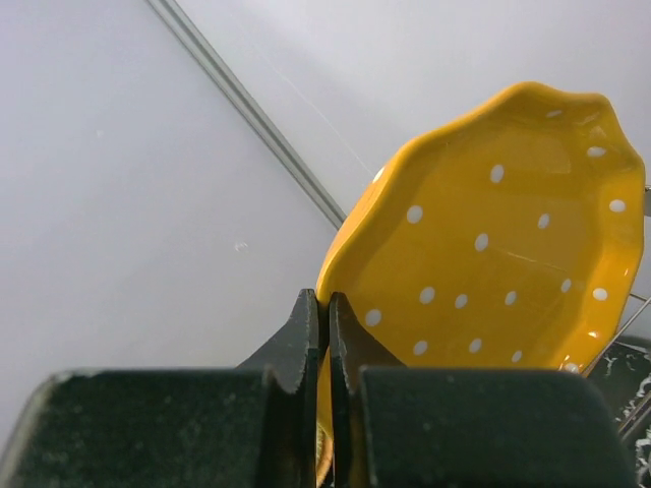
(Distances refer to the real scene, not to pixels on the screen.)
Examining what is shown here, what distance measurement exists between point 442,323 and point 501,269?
0.04 metres

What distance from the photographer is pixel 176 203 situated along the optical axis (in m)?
0.71

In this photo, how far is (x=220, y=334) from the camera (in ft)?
2.63

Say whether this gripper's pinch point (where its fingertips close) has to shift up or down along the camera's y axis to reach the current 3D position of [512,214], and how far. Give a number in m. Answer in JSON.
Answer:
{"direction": "up", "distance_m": 0.035}

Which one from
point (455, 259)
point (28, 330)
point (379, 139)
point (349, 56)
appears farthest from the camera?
point (28, 330)

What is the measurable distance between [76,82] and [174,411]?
2.388ft

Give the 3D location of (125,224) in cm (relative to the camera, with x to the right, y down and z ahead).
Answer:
(-34.6, -4.1, 67.2)

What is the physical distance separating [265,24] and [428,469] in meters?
0.56

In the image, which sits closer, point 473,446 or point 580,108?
point 473,446

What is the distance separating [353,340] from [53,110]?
69.0 centimetres

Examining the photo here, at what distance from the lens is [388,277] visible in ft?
0.51

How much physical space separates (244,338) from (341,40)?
610mm

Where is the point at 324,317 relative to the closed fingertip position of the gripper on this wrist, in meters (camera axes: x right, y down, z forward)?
(0.000, 0.002, -0.028)

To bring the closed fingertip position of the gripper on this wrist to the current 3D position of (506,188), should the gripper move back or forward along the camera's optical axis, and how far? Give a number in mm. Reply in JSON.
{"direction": "forward", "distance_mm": 21}

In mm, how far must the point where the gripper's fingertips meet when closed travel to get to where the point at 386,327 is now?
31

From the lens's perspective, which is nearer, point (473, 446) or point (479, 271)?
point (473, 446)

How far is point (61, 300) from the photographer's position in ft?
2.12

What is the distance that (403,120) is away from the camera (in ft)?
1.52

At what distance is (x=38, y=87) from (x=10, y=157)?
109 millimetres

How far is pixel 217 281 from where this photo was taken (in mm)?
776

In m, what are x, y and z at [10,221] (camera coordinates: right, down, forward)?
(-0.479, -0.041, 0.592)

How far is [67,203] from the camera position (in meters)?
0.62

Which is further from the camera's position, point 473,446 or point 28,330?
point 28,330

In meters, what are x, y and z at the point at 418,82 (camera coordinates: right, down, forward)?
(0.089, -0.166, 0.398)

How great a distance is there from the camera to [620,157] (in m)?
0.18

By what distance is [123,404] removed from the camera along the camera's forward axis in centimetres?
3.2

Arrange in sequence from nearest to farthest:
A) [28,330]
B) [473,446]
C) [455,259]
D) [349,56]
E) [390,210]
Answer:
[473,446]
[390,210]
[455,259]
[349,56]
[28,330]
